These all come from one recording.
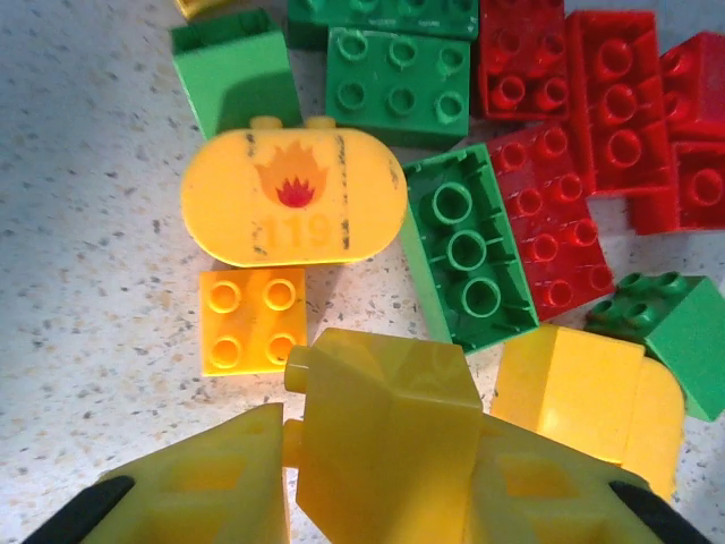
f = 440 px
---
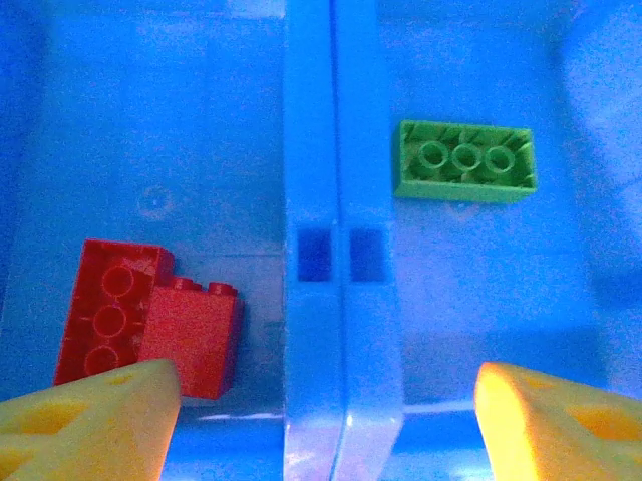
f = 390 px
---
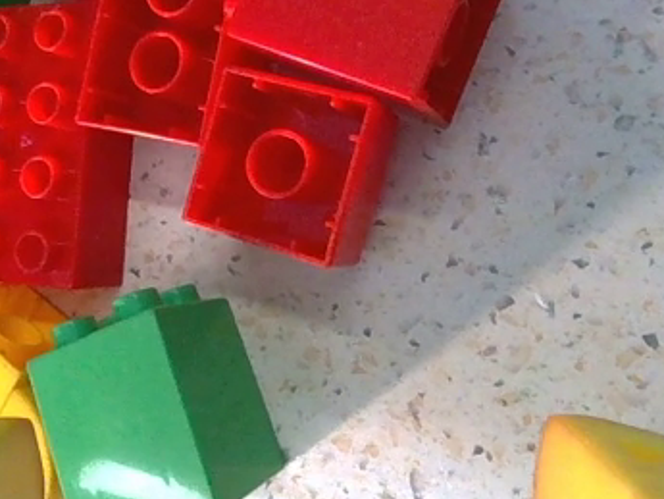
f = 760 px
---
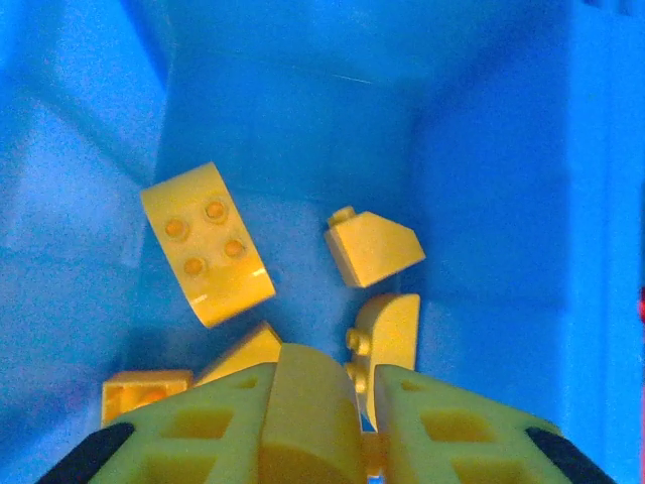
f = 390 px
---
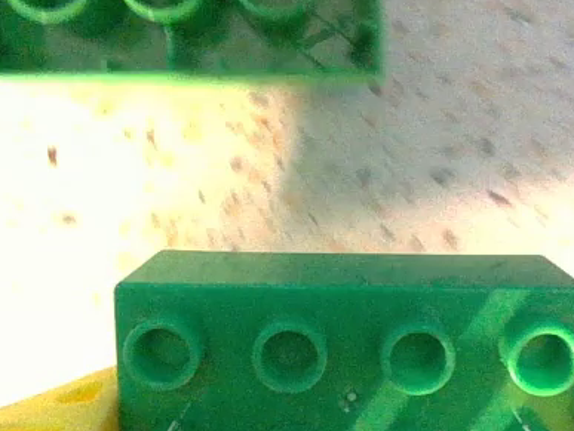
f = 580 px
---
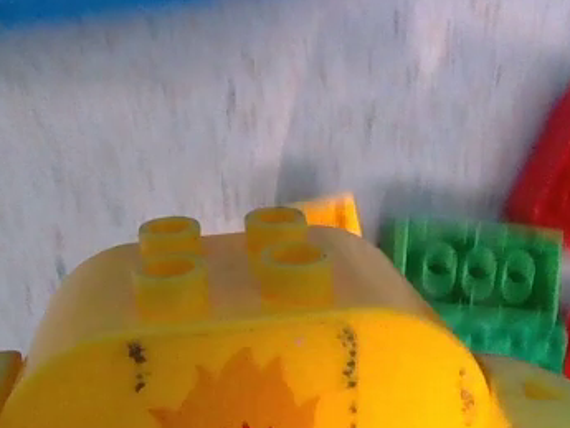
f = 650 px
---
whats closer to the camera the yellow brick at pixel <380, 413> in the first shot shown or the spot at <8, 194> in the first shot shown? Going with the yellow brick at pixel <380, 413> in the first shot shown.
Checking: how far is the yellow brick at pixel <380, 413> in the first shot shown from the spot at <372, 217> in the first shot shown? About 6.6 centimeters apart.
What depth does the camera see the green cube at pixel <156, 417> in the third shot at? It's 13.8 centimeters away.
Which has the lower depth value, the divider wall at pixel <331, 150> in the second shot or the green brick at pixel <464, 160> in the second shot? I'd say the divider wall.
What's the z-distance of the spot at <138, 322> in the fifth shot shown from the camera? It's 7.8 centimeters away.
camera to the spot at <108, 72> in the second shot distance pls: About 20.2 centimeters.
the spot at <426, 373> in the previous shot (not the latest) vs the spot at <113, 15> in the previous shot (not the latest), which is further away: The spot at <113, 15> in the previous shot (not the latest).
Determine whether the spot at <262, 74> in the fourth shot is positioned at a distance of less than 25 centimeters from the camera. Yes
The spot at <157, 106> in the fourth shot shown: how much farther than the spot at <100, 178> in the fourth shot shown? That's about 4.9 centimeters.
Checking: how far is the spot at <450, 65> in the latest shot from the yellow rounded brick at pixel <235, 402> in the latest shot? I get 22.0 centimeters.
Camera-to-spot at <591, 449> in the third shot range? The camera is 8.4 centimeters from the spot at <591, 449> in the third shot.
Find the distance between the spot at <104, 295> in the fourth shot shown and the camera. The depth is 14.5 centimeters.
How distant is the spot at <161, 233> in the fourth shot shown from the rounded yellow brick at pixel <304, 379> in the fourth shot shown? approx 9.8 centimeters
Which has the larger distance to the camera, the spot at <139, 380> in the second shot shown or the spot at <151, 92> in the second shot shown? The spot at <151, 92> in the second shot shown, by depth.
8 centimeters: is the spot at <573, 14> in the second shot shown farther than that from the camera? Yes
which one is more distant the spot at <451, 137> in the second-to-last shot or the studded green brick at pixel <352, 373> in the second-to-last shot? The farther one is the spot at <451, 137> in the second-to-last shot.
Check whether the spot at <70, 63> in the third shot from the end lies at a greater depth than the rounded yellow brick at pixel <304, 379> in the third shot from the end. Yes
